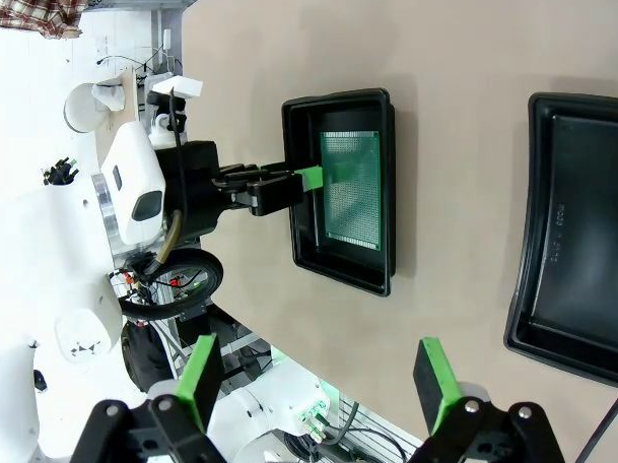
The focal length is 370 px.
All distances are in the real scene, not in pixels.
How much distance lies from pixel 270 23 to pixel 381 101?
0.722 feet

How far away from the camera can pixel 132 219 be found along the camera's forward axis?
244 millimetres

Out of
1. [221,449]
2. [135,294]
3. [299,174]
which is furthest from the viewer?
[135,294]

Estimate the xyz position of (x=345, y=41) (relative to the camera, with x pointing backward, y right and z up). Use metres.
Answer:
(-0.330, 0.036, 0.192)

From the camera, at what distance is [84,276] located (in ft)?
0.76

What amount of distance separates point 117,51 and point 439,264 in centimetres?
322.6

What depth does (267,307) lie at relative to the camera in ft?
1.88

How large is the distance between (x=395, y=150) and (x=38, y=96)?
3077 millimetres

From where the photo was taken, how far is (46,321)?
0.21 m

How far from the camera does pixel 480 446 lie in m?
0.08

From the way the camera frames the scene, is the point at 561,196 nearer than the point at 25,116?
Yes

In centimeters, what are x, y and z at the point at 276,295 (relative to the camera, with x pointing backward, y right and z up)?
(-54.3, -4.9, -9.7)

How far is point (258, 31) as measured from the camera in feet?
1.40

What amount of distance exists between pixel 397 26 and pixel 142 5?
1.61 metres

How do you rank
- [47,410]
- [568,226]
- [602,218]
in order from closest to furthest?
[602,218] < [568,226] < [47,410]

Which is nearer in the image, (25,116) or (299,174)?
(299,174)

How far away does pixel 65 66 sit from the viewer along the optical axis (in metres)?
2.27

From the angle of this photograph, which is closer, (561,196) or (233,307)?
(561,196)

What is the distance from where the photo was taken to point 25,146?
7.211ft

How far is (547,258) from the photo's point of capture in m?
0.23

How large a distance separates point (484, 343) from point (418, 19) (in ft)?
0.96

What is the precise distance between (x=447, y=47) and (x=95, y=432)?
1.054 feet

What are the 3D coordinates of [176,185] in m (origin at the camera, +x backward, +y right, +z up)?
(-0.283, -0.109, 0.038)
